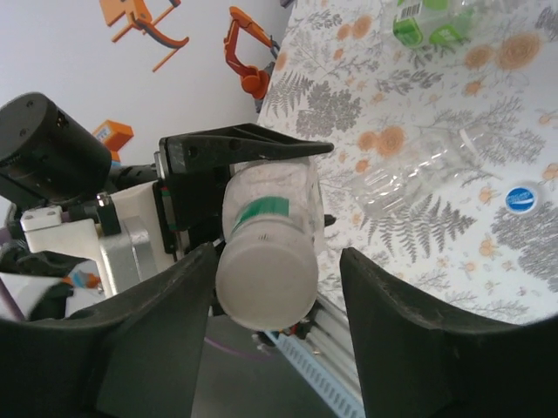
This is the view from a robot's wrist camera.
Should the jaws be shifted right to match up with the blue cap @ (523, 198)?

yes

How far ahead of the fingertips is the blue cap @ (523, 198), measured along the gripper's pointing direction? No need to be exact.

6 inches

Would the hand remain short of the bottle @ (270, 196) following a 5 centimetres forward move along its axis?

no

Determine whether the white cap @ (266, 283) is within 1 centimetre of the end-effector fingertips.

no

